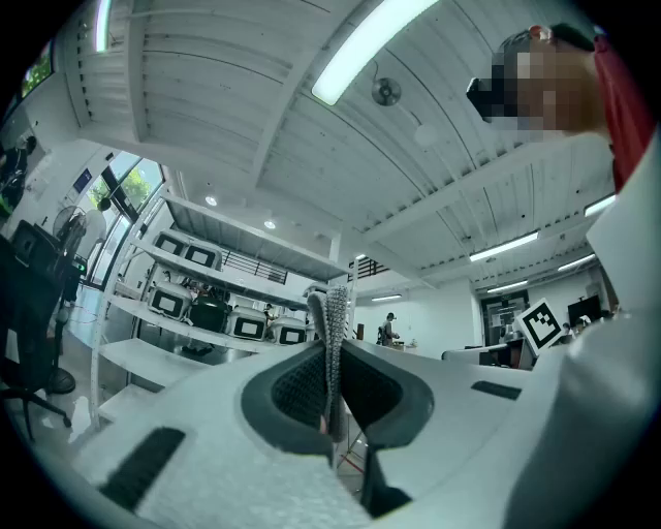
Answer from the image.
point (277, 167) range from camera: 71 in
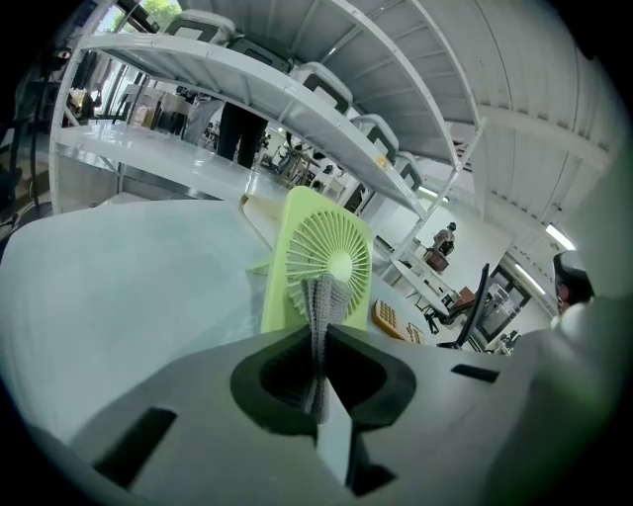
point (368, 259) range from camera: 7 in
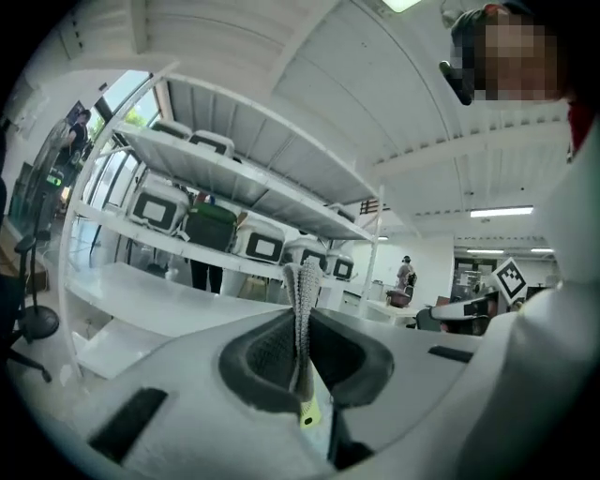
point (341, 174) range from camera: 43 in
